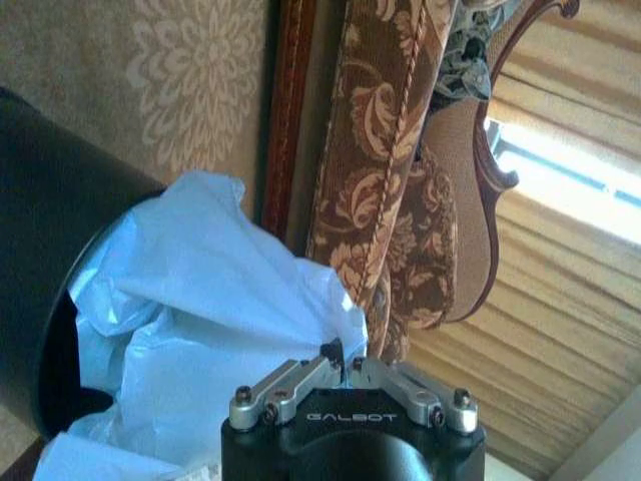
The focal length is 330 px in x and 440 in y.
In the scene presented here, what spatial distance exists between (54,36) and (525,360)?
3210 millimetres

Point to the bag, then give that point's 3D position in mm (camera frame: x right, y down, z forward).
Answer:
[201, 330], at (-89, 47, 237)

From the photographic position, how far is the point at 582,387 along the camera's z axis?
2.603 m

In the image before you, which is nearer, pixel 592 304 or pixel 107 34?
pixel 107 34

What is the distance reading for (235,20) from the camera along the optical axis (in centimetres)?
77.8

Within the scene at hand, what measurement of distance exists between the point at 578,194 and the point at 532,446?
1919 millimetres

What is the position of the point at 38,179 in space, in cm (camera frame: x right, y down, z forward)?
(-26.8, -4.5, 30.5)

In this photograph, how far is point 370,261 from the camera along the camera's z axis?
92.6cm

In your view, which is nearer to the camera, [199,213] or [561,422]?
[199,213]

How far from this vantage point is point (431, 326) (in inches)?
73.23

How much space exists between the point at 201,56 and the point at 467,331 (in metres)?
2.770

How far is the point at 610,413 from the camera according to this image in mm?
2609

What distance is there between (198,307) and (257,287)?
0.042 metres

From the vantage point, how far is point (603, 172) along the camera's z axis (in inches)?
78.97

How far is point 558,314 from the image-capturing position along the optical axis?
2.454 metres

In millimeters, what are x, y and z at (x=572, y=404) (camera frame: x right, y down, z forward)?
(2067, 1006, 2695)

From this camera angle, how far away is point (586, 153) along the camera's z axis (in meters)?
1.998

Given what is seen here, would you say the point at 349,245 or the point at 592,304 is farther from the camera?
the point at 592,304
